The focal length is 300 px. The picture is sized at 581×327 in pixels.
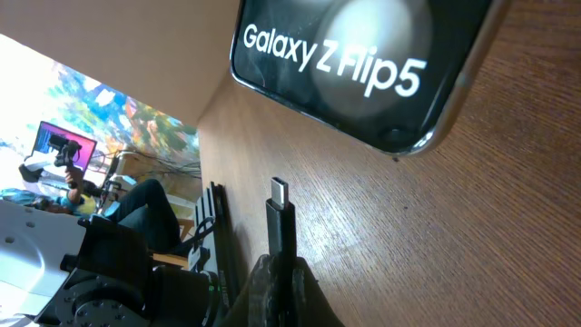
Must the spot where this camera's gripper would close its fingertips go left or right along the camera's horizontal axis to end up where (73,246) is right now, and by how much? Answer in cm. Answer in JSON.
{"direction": "left", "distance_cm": 16.7}

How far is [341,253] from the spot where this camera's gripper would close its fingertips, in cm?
15.2

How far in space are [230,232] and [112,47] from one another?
1.684 ft

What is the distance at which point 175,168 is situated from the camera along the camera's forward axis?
2.21 metres

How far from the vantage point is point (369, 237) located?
221 millimetres

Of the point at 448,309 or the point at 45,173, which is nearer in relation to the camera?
the point at 448,309

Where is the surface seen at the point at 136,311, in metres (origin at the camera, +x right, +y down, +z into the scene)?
(-0.129, 0.127, 0.249)

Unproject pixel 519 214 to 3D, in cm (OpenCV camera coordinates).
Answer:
(12.2, 2.7, 15.3)

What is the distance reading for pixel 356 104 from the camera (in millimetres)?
63

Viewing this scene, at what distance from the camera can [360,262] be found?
0.22 m

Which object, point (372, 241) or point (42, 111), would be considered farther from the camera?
point (42, 111)

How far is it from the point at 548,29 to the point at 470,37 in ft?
0.63

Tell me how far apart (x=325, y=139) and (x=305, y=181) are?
4.8cm

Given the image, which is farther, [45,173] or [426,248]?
[45,173]

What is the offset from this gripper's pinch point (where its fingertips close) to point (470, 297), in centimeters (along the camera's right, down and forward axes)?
(9.8, 3.7, 6.2)

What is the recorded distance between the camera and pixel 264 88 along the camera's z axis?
84mm

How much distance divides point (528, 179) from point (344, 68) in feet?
0.50

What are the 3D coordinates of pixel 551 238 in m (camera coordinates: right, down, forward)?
(0.127, 0.036, 0.140)

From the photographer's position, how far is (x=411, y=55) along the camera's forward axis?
0.05 metres

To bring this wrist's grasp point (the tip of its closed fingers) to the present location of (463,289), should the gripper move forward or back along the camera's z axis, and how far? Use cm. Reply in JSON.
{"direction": "forward", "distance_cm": 6.6}

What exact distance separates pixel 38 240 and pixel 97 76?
0.56 metres

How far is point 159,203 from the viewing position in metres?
1.58

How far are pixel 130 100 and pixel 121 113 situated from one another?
0.11 meters

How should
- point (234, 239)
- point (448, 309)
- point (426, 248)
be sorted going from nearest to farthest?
1. point (448, 309)
2. point (426, 248)
3. point (234, 239)

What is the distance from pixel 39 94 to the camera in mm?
1705

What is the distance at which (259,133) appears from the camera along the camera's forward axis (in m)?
0.44

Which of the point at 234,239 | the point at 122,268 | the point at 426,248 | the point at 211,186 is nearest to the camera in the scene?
the point at 426,248
